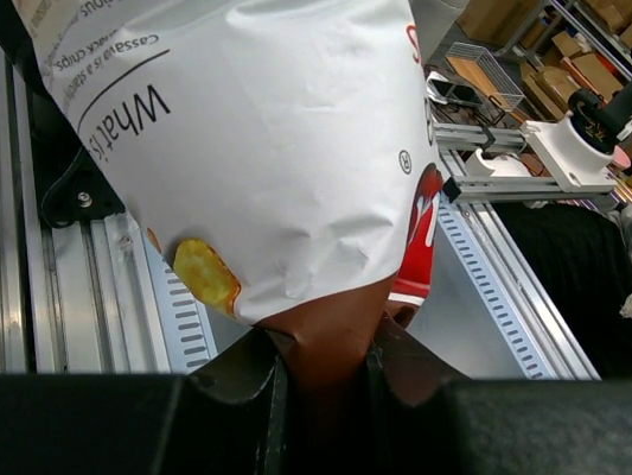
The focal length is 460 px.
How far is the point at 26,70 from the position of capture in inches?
13.42

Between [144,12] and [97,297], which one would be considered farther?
[97,297]

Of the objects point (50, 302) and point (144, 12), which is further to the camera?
point (50, 302)

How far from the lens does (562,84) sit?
118.60 inches

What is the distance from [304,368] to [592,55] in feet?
12.58

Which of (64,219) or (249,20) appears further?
(64,219)

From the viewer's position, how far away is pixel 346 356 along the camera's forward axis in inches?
3.47

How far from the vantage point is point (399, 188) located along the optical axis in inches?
3.59

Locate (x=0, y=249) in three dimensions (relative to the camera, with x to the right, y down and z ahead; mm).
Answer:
(-255, 10, 383)

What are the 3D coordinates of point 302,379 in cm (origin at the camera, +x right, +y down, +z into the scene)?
(-0.2, 2.7, 8.9)

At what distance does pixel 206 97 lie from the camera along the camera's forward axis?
0.09 metres

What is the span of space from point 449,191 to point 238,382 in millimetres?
619

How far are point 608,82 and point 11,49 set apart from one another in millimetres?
3511

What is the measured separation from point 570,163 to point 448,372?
822 mm

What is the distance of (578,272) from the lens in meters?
0.79

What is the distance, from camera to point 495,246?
0.64 m

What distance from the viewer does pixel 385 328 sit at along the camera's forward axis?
4.04 inches

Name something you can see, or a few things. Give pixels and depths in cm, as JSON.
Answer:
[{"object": "bag", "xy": [254, 121], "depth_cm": 8.5}]
